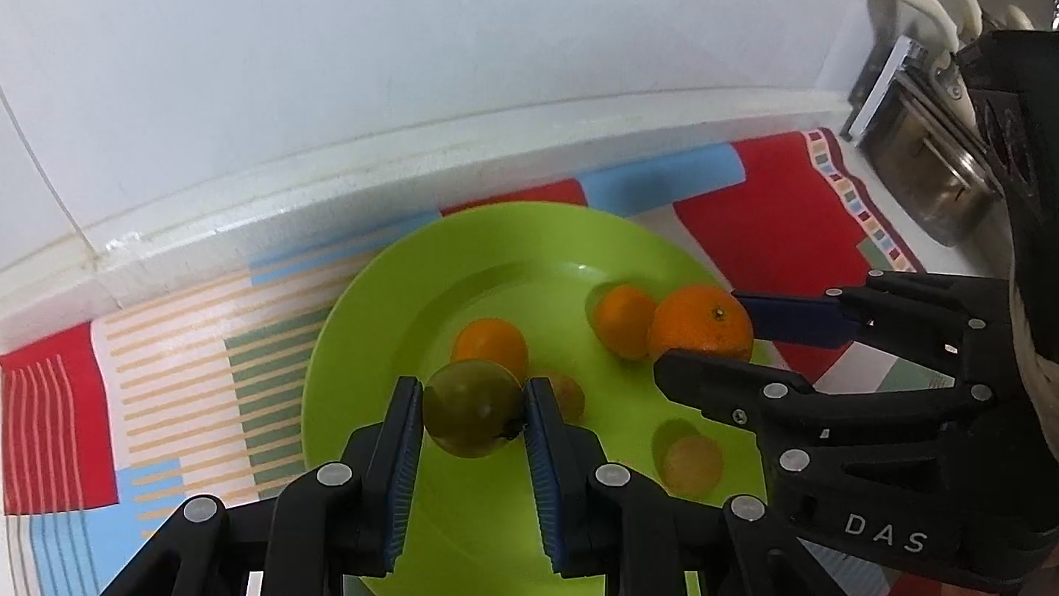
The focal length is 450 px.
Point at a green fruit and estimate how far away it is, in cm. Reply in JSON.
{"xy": [471, 398], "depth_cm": 10.9}
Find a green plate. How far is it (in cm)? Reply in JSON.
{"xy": [475, 581], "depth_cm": 13.8}
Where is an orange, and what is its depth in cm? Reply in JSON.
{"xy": [704, 319], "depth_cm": 13.5}
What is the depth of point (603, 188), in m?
0.264
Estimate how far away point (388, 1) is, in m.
0.156
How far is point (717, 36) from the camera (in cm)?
23.8
